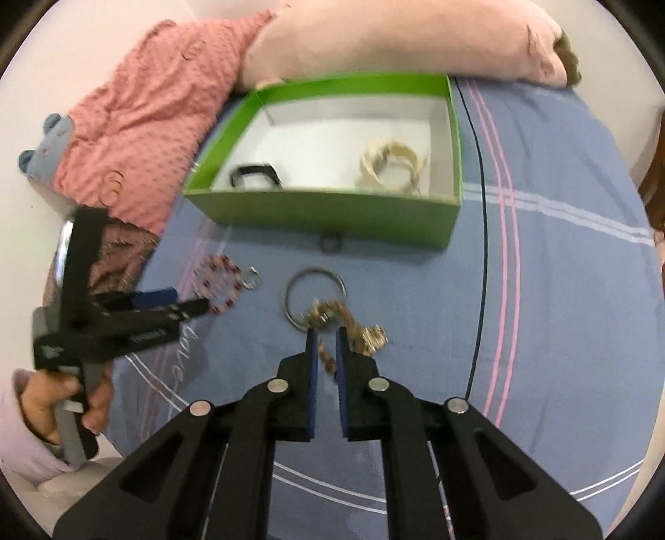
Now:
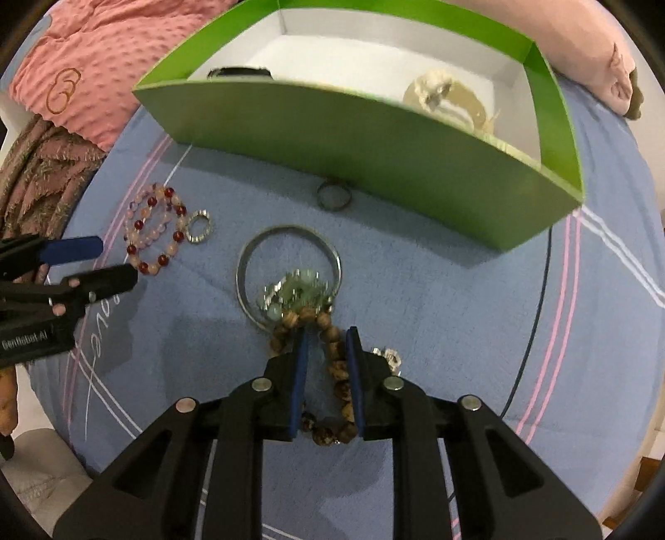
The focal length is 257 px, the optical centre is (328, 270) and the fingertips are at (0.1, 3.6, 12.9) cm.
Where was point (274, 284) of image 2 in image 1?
[309, 307]
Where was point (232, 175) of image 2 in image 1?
[264, 242]
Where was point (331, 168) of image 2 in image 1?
[325, 226]
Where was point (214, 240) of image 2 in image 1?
[263, 285]
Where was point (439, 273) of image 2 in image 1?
[405, 275]
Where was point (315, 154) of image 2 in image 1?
[312, 221]
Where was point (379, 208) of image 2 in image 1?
[359, 244]
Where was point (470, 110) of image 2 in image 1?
[410, 158]
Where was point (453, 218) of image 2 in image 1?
[403, 238]
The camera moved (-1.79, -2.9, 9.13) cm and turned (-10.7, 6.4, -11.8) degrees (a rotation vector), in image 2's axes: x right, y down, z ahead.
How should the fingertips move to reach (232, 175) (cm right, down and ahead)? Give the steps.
Same point in image 1: (264, 242)
Lens distortion: too large to triangulate
Depth by eye: about 16.3 cm
Right of the camera: about -6.8 cm
Down from the camera: about -6.7 cm
Offset = (right, down, depth) - fingertips = (-6.8, -6.7, 16.3) - (0.1, 3.6, 12.9) = (-6.9, -10.3, 3.4) cm
Would closing now pinch that exact spot? no
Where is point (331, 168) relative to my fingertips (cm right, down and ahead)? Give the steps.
Same point in image 1: (325, 226)
Lens distortion: small
Without the rotation = (325, 226) rotated by (10.7, -6.4, 11.8) degrees = (310, 172)
Disparity in x = 310 - 331 = -21 px
Pixels from centre = 310 - 328 = -18 px
Depth = (focal length * move right - pixels from centre * move ahead) / disparity = (257 * (-1.79) - (-18) * 9.13) / (-21) = (-460.03 - (-164.34)) / (-21) = -295.69 / (-21) = 14.1 cm
Right of the camera: about 0.2 cm
Down from the camera: about -6.0 cm
Offset = (right, down, depth) - fingertips = (0.2, -6.0, 14.1) - (0.1, 3.6, 12.9) = (0.1, -9.6, 1.2) cm
Would closing now pinch that exact spot? no
